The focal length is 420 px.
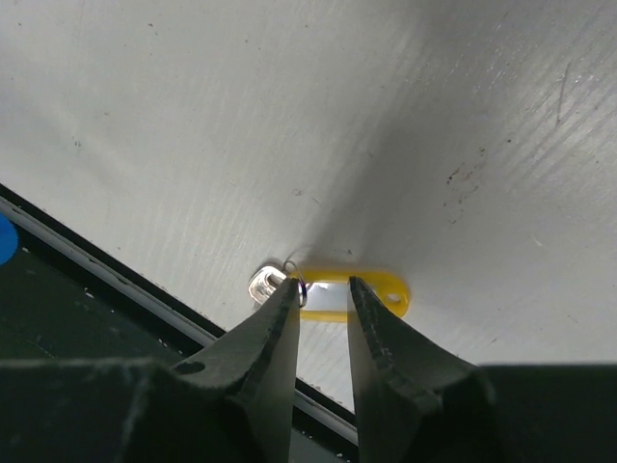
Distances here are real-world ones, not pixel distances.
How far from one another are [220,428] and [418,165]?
0.099 metres

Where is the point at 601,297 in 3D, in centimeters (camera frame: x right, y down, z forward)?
(9.1, 2.0, 12.4)

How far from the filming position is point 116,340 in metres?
0.221

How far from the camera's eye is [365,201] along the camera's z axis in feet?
0.449

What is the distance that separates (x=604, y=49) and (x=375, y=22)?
0.058 m

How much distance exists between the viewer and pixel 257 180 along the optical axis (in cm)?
14.7

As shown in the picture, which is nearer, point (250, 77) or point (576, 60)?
point (576, 60)

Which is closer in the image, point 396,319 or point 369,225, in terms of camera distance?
point 396,319

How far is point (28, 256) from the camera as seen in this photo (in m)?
0.217

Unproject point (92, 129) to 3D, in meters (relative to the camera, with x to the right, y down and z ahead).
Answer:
(-0.083, -0.039, 0.162)

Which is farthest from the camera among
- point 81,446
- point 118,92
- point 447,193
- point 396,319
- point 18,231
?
point 18,231

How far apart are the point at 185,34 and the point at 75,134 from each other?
0.066m

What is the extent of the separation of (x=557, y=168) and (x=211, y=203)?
116 millimetres

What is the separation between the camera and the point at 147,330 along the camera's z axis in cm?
21.1

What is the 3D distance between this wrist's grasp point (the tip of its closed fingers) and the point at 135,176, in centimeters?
8.5

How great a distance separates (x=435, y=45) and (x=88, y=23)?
0.377 feet

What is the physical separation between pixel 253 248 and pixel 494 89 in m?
0.099

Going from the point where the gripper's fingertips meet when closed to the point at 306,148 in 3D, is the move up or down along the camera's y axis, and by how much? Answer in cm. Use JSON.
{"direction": "up", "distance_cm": 4.6}

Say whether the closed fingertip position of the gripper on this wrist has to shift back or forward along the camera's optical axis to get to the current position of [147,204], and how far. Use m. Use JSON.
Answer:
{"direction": "forward", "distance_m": 0.020}

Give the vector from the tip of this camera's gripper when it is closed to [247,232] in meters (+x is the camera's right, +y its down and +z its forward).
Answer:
(-0.028, -0.019, 0.010)

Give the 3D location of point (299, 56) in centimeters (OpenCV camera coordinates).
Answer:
(-0.3, -5.2, 12.4)

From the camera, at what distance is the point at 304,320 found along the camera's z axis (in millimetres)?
169

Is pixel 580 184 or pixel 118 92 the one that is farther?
pixel 118 92

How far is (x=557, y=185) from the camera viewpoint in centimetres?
11.5

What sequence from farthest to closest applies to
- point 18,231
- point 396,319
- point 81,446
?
point 18,231 → point 396,319 → point 81,446

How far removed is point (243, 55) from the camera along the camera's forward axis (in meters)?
0.130

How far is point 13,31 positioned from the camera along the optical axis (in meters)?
0.155
